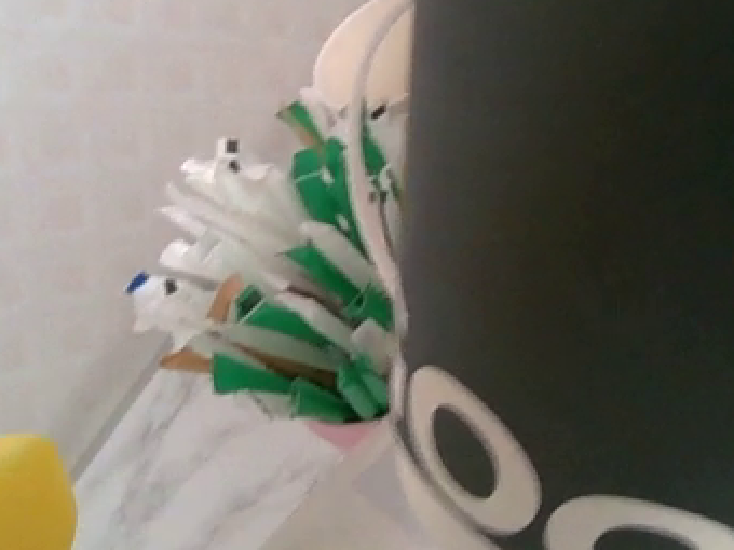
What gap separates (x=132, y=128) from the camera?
62.5 centimetres

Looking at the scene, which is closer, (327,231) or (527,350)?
(527,350)

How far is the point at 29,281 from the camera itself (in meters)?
0.601

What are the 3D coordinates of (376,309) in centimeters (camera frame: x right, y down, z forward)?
(0.4, 1.2, 31.4)

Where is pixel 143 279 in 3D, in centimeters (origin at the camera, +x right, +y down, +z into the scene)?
(-8.8, 0.1, 35.3)

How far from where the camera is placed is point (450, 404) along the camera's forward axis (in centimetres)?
8.6

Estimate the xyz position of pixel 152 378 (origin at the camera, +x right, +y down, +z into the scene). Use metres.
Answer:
(-0.156, 0.076, 0.657)

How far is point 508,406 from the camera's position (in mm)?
78

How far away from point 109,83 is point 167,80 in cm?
4.6

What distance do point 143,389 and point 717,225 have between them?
2.075ft

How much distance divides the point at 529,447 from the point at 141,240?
60.5 cm

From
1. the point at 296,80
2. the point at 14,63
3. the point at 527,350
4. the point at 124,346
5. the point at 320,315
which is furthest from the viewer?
the point at 296,80

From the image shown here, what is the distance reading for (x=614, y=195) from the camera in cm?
5.8

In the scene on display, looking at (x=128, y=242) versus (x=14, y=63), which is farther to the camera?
(x=128, y=242)

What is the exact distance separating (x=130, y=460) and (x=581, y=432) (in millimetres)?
587

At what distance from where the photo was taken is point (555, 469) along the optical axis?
0.079m

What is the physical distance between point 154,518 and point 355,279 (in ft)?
1.058

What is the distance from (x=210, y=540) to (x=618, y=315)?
0.523 metres

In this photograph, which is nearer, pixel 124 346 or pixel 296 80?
pixel 124 346

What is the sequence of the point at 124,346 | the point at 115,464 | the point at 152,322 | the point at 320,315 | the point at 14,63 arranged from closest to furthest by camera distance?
1. the point at 320,315
2. the point at 152,322
3. the point at 14,63
4. the point at 115,464
5. the point at 124,346

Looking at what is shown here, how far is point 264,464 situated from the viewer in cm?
56.0

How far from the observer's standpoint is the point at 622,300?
6.3 cm

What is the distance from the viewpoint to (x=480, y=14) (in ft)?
0.194
